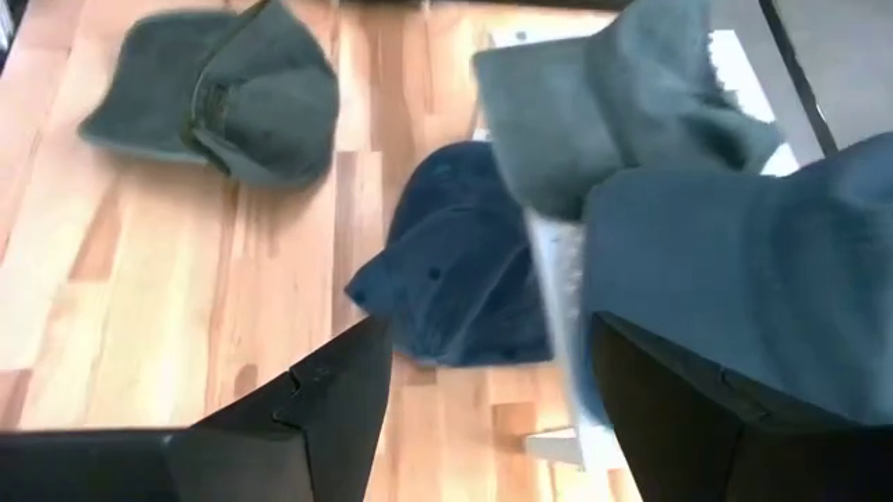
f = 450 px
fingertip distance (the grey hat near (606, 103)) (m): 0.218
